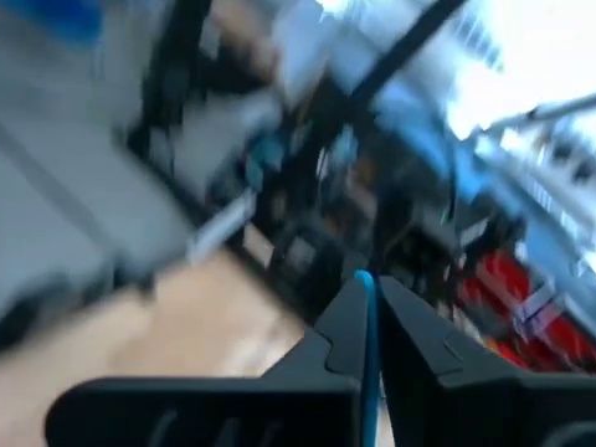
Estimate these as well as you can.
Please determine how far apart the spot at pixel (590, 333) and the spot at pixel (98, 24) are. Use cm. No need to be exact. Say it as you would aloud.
five hundred fourteen centimetres

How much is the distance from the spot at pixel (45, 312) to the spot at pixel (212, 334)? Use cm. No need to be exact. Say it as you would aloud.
twenty-three centimetres

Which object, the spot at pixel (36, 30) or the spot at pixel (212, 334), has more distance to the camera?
the spot at pixel (36, 30)

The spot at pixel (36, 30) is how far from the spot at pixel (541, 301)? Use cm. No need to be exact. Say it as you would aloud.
four hundred ninety-two centimetres

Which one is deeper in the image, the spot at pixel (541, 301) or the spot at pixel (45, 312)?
the spot at pixel (541, 301)

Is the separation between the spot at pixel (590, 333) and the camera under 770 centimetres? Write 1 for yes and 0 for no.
1

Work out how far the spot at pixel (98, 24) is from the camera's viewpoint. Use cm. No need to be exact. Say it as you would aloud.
two hundred seventy-seven centimetres

